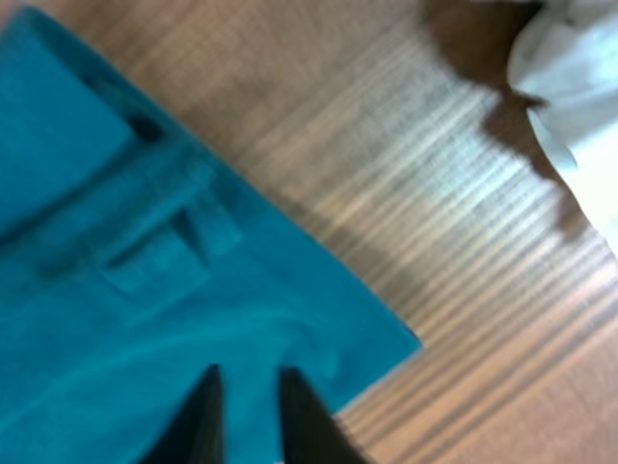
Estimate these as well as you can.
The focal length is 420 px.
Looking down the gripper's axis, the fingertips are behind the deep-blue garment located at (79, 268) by 0.05 m.
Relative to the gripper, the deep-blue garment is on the left.
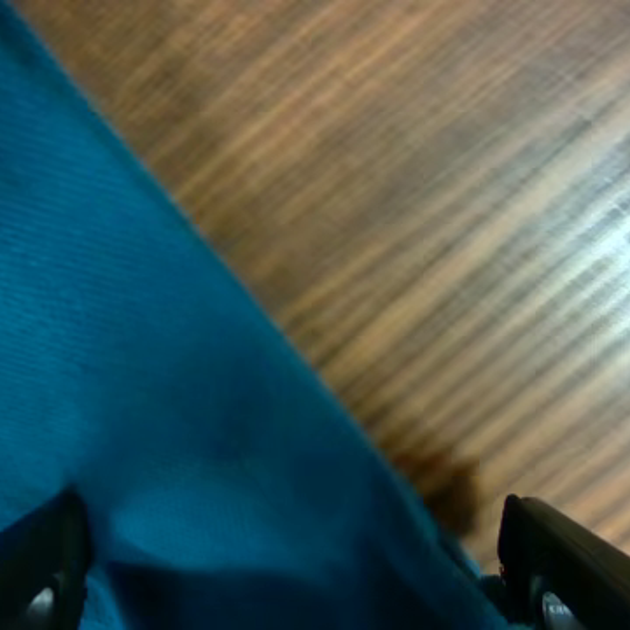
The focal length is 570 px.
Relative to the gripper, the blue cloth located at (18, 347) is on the left.
